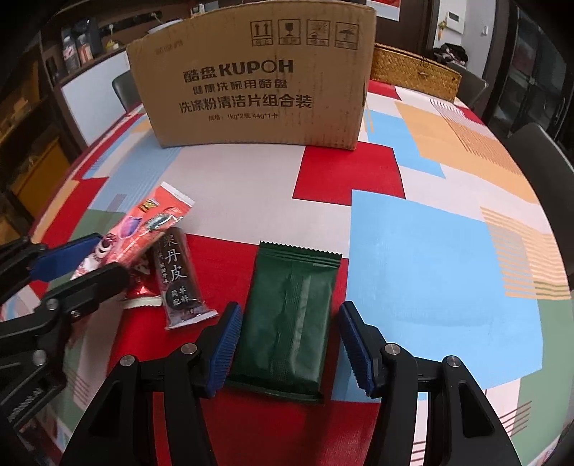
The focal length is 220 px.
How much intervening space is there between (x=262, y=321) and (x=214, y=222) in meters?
0.087

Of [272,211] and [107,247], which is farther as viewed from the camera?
[272,211]

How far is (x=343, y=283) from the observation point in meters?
0.134

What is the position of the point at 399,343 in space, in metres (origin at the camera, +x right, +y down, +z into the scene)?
(0.065, 0.058, 0.112)

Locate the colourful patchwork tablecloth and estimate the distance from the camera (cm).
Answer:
(430, 258), 14.1 cm

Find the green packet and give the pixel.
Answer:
(287, 322)

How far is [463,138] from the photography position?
0.250 meters

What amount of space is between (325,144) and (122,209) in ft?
0.718

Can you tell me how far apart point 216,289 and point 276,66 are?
0.177m

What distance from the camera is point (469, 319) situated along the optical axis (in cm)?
11.4

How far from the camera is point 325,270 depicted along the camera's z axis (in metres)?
0.129

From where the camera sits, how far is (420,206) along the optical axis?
167 mm

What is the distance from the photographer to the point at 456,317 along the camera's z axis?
116mm

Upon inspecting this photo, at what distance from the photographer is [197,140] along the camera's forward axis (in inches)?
8.42

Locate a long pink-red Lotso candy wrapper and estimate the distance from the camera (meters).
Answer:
[143,229], 0.105 meters

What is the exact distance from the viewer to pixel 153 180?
0.195m

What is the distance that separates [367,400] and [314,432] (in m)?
0.034

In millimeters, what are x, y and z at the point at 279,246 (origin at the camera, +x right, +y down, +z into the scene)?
(-7, 0, 140)

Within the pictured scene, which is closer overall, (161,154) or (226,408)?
(226,408)

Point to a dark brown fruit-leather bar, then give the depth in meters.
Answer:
(179, 280), 0.120 meters

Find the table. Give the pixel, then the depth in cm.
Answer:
(448, 251), 14.4 cm

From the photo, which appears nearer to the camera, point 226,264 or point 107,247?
point 107,247

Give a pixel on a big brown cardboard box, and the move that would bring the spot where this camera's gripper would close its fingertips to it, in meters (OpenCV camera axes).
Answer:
(258, 79), offset (-0.028, -0.179, 0.017)
